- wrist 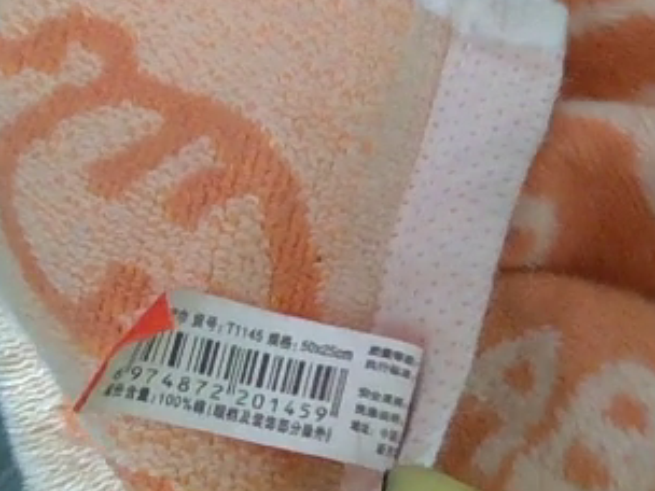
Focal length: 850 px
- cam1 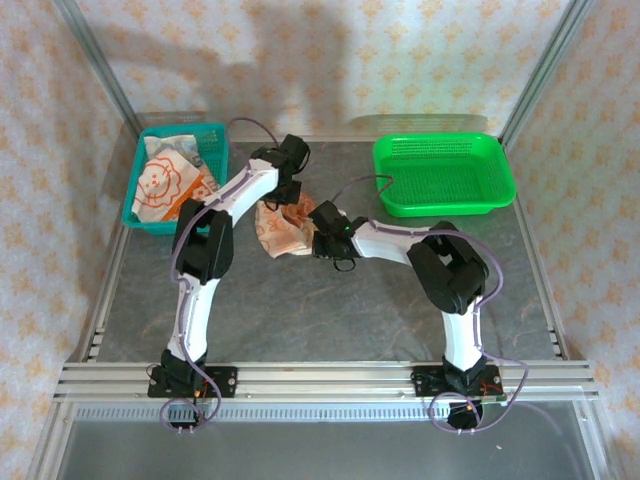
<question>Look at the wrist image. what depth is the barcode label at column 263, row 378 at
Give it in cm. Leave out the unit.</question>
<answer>11</answer>
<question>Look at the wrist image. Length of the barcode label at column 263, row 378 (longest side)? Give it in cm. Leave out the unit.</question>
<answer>4</answer>
